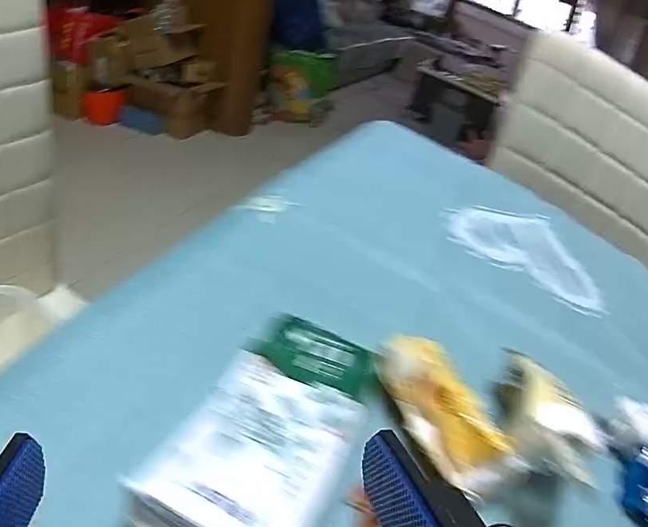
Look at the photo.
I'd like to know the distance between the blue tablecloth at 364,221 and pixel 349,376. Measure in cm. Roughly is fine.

Somewhere around 19 centimetres.

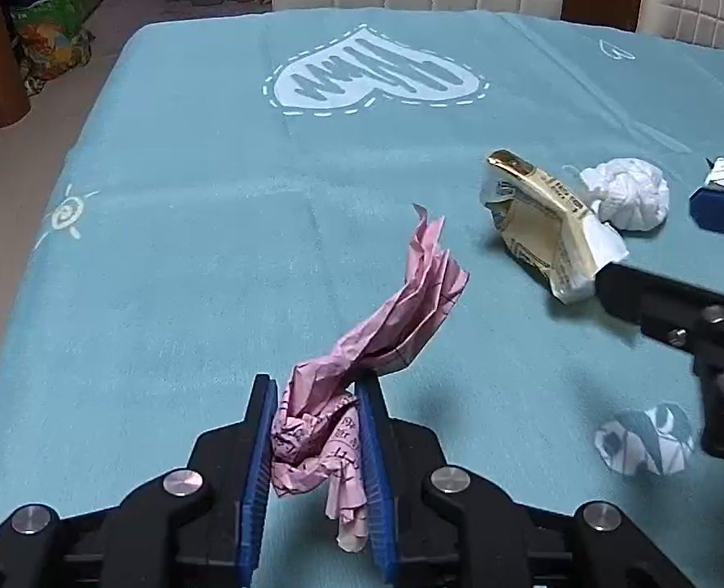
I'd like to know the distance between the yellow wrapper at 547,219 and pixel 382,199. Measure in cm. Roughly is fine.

Somewhere around 9 centimetres.

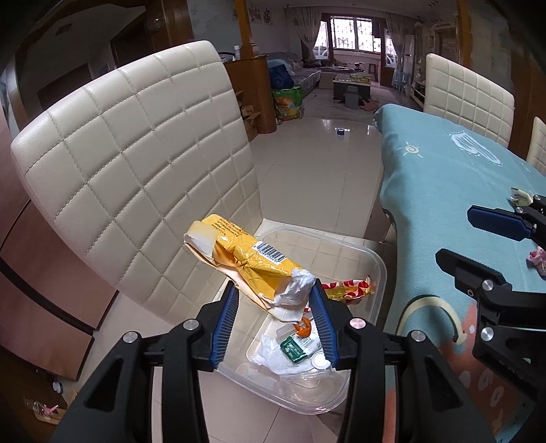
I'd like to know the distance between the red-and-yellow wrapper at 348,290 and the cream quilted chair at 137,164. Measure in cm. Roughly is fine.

Somewhere around 39 centimetres.

